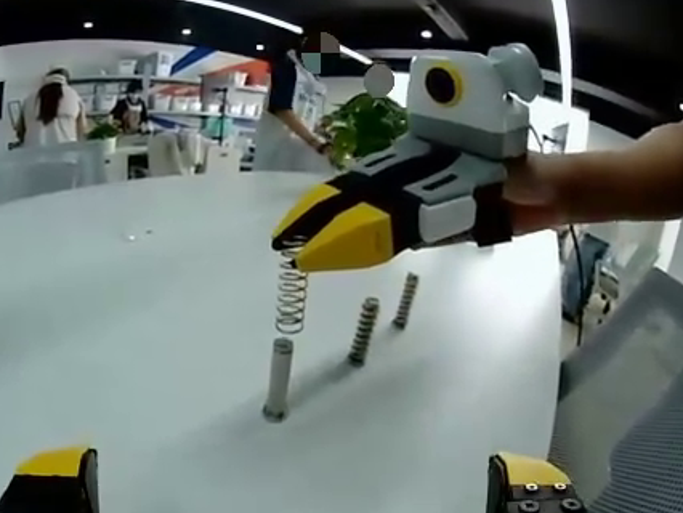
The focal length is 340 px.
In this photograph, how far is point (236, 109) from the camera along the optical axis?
4185mm

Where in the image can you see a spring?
(289,297)

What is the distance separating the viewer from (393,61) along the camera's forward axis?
5.300 meters

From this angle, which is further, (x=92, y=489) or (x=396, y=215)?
(x=396, y=215)

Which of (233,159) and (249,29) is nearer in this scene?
(233,159)

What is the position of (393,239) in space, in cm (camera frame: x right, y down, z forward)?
(2.6, -0.9, 16.7)

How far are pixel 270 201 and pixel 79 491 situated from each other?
0.811 m

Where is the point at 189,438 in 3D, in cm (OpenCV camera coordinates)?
(-8.9, 10.7, 16.6)

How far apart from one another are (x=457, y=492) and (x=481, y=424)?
73mm

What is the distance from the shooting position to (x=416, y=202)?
16.8cm

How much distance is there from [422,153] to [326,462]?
201 mm

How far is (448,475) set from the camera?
173 mm

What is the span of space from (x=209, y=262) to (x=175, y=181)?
28.10 inches

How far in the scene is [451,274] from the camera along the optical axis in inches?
21.03

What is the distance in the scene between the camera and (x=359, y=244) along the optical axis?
0.532 ft

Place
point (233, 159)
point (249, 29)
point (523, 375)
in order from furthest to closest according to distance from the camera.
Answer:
point (249, 29)
point (233, 159)
point (523, 375)

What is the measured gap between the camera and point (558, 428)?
26.7 centimetres

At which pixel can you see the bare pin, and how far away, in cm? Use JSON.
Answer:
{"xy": [276, 380], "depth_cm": 18.6}

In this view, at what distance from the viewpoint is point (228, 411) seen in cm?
19.5
